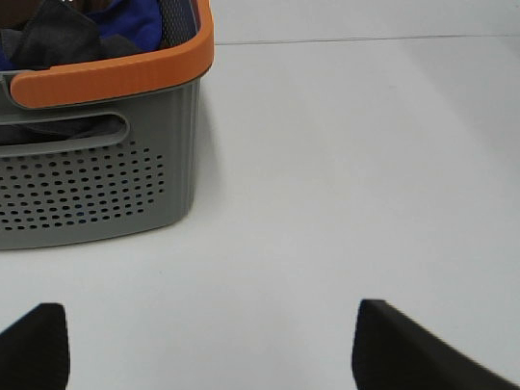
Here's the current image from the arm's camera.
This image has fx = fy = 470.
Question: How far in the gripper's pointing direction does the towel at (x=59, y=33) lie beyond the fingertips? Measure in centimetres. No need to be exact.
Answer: 37 centimetres ahead.

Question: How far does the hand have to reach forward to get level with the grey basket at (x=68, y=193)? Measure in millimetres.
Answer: About 267 millimetres, forward only.

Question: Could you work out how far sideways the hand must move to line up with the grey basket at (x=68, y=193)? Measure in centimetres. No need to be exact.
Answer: 11 centimetres left, roughly.

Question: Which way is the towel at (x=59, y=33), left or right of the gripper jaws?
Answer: I'm going with left.

